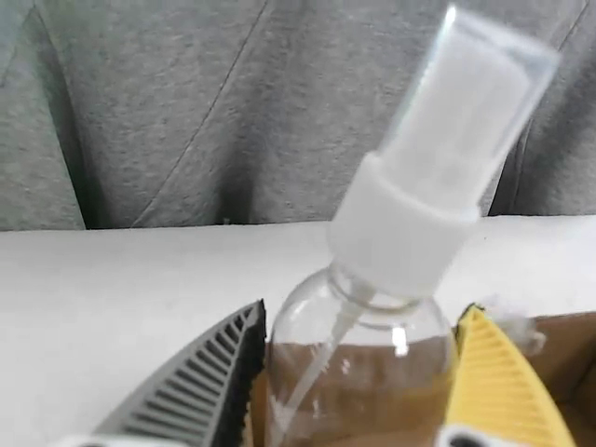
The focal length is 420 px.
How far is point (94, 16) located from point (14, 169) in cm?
11.2

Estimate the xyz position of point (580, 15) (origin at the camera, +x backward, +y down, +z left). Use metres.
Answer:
(-0.289, -0.145, -0.195)

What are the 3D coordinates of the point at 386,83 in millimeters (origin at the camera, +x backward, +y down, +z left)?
(-279, -94, -58)

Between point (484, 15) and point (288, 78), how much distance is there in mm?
129

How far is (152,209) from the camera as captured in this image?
1.031 feet

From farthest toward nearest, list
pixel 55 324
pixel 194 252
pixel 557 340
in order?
pixel 194 252
pixel 55 324
pixel 557 340

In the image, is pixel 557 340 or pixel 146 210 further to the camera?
pixel 146 210

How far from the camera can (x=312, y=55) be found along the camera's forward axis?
265 millimetres

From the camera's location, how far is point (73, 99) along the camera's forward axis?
0.275 meters

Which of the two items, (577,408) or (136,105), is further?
(136,105)

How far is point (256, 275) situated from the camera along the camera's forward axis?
0.841 feet

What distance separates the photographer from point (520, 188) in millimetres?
369

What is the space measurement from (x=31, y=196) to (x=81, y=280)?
85 mm

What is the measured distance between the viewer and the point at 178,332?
214 mm

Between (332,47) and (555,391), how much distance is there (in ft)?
0.720

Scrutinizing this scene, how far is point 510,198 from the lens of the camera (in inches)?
14.67

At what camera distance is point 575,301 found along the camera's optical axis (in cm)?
25.1
